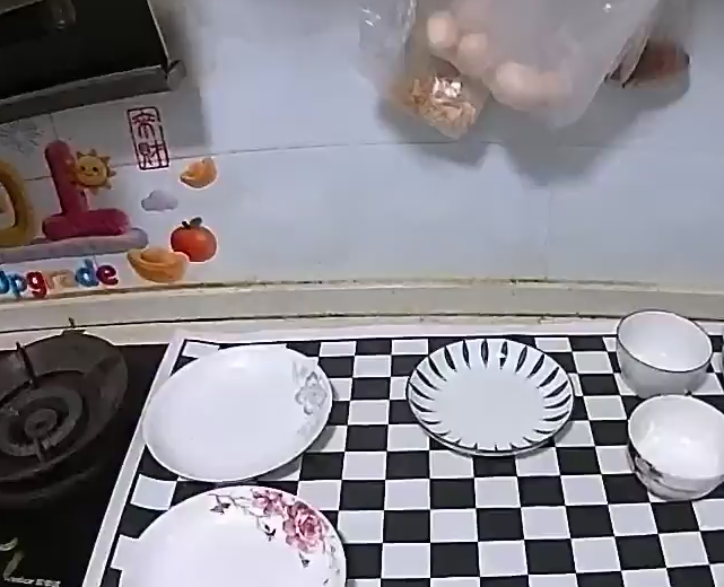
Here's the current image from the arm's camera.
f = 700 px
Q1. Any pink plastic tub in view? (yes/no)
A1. No.

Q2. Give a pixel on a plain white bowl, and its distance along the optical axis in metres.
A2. (x=683, y=447), 0.643 m

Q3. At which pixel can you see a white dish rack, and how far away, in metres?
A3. This image doesn't seem to have a white dish rack in it.

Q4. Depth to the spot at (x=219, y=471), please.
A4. 0.666 m.

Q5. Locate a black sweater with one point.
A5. I don't see a black sweater.

